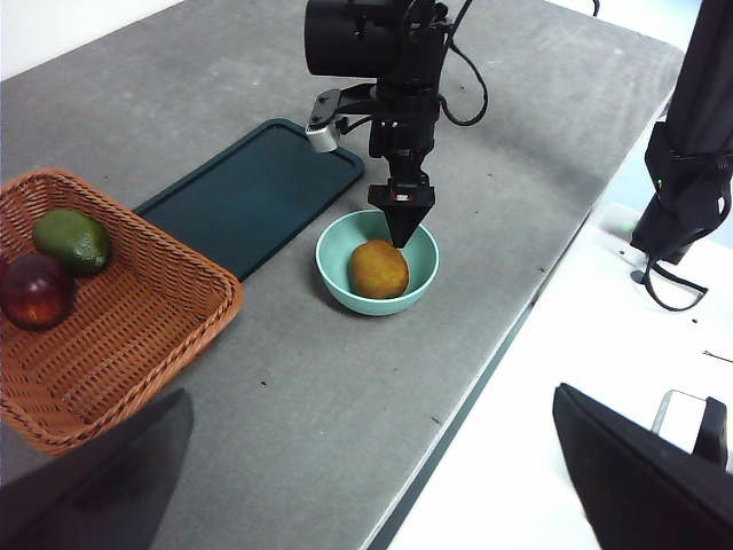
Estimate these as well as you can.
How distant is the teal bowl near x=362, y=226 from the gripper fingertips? About 43.0 cm
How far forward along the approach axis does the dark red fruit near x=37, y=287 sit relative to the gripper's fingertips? About 31.5 cm
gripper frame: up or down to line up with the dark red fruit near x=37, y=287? Down
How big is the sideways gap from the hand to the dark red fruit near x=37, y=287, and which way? 29.3 cm to the left
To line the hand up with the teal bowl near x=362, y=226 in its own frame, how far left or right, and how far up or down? 1.5 cm to the left and 7.1 cm down
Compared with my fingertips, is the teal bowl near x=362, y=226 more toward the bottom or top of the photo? Top
